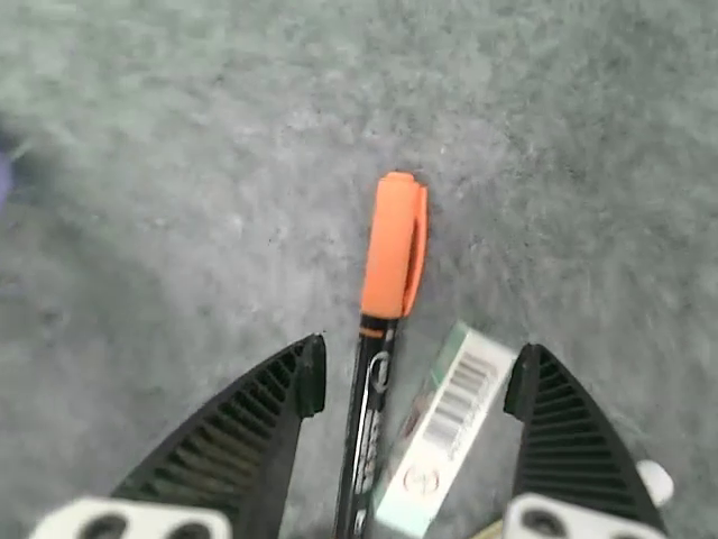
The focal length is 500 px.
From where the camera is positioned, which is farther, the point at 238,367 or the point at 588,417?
the point at 238,367

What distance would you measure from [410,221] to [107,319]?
0.310 ft

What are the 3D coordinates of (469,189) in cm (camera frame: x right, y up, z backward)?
(3.0, 2.4, -15.3)

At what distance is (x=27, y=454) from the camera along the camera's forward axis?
15.3 centimetres

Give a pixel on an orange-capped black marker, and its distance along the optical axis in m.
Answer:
(394, 253), 0.142 m

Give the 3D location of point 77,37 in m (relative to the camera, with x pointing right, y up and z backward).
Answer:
(-0.086, 0.069, -0.150)

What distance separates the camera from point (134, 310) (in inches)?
5.98

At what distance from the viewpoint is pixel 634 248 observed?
15.4 centimetres

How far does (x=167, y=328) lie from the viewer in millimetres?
152

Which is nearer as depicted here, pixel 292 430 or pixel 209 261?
pixel 292 430

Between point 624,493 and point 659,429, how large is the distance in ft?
0.296

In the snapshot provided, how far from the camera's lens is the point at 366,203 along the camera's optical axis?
0.152m

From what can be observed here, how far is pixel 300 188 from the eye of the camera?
15.2cm

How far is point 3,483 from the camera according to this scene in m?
0.153

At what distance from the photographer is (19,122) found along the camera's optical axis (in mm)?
149

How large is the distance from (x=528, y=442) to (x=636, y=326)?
81 millimetres

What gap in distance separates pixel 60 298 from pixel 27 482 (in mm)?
57
